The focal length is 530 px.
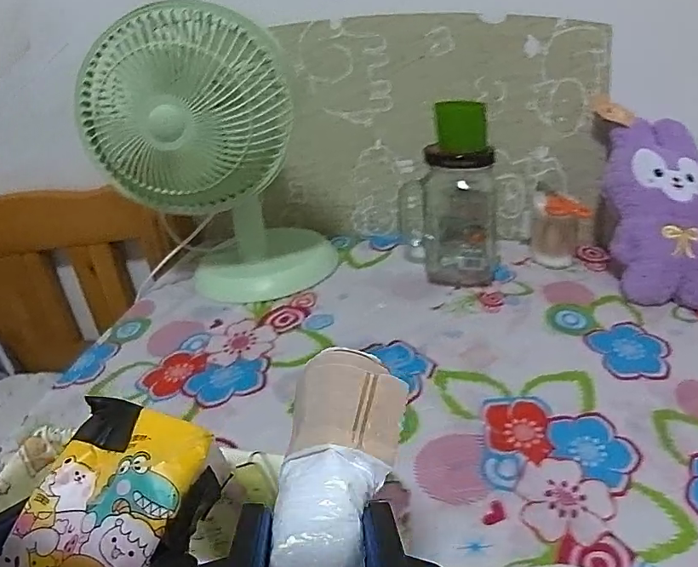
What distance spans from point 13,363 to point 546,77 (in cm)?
105.7

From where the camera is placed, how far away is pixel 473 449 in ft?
1.095

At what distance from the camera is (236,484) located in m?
0.215

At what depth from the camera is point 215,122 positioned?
0.432 metres

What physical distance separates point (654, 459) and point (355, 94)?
505 millimetres

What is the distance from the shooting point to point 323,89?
2.033 ft

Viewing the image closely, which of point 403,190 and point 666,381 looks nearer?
point 666,381

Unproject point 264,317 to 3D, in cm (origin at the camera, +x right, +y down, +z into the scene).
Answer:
(-8.4, 3.4, 52.1)

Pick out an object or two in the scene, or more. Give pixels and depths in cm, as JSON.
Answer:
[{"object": "white padded pack", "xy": [327, 546], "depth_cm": 9.5}]

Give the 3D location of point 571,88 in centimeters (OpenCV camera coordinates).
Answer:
(25.9, -23.9, 55.0)

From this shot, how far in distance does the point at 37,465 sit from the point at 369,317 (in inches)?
13.17

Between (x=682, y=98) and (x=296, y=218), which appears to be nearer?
(x=682, y=98)

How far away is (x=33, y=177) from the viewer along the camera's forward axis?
2.475 feet

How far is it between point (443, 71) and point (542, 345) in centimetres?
34.0

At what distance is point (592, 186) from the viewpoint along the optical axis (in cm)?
59.5

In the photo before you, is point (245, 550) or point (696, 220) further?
point (696, 220)

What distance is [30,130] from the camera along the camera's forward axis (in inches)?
28.13

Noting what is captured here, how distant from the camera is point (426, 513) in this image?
28.9 cm
